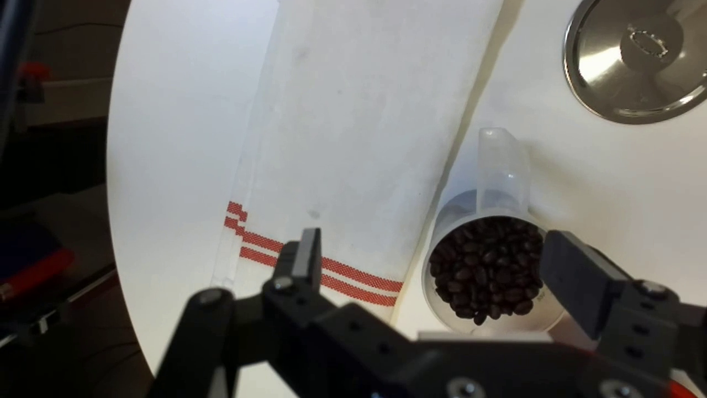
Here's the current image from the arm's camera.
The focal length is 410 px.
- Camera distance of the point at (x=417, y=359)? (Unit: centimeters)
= 8.0
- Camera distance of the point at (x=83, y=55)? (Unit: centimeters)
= 115.3
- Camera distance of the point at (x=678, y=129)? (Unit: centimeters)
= 26.8
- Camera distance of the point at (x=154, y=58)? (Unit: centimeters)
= 32.9
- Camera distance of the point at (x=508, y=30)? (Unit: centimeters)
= 26.8
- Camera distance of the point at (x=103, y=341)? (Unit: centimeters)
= 147.2
